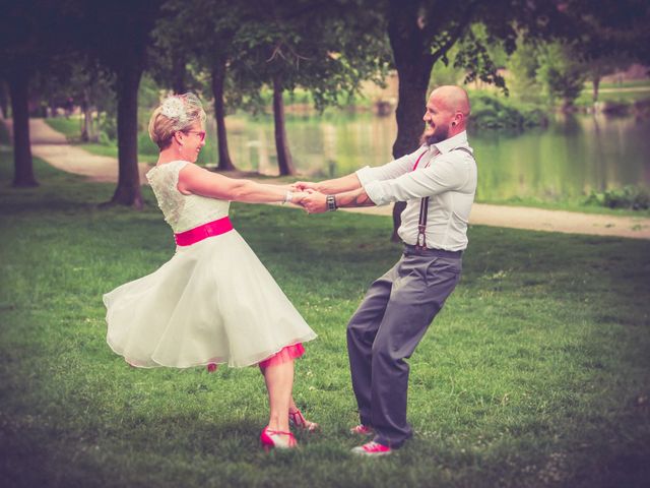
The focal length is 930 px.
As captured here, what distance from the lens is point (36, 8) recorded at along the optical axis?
62.9 ft

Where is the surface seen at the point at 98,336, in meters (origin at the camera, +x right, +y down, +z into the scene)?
(-2.19, 0.89, 8.94)

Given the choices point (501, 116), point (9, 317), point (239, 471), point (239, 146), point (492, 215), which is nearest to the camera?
point (239, 471)

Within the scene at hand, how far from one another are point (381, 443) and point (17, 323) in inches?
207

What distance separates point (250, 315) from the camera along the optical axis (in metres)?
5.56

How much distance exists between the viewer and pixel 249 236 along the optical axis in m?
16.5

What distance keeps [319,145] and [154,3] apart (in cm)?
3390

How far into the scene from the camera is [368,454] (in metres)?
5.45

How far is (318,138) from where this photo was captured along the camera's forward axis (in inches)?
2341

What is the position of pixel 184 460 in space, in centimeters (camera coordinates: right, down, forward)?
(-83, 128, 549)

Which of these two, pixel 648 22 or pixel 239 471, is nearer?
pixel 239 471

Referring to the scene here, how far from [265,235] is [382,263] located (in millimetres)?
3718

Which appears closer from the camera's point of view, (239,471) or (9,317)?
(239,471)

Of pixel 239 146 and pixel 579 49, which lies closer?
pixel 579 49

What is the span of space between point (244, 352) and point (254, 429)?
2.59 feet

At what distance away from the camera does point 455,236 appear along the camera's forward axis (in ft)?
18.2

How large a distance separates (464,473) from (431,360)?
2876 millimetres

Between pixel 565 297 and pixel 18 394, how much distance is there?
6.46 m

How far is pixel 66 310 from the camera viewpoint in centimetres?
1013

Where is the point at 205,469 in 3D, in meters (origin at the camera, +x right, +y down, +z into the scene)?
(-0.68, 1.29, 5.30)

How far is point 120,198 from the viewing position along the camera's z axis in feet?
68.4

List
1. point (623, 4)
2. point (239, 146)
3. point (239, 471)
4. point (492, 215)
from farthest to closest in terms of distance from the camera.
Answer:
point (239, 146) > point (492, 215) > point (623, 4) > point (239, 471)

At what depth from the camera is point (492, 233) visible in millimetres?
16766
